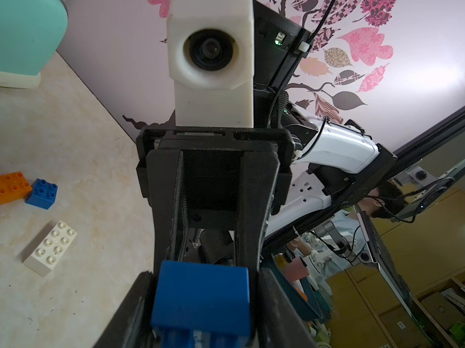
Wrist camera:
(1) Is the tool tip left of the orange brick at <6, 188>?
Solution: no
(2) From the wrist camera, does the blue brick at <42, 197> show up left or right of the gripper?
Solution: left
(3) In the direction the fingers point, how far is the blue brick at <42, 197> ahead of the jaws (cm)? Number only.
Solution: 21.1
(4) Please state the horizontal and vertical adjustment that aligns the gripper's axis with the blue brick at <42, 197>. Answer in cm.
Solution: left 23.0; down 11.1
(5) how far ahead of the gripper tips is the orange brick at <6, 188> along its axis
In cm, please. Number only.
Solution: 18.9
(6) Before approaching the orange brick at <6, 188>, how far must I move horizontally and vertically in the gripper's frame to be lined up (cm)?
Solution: left 25.6; down 8.3
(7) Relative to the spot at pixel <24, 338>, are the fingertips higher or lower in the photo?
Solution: higher
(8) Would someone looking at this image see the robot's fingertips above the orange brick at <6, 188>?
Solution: no
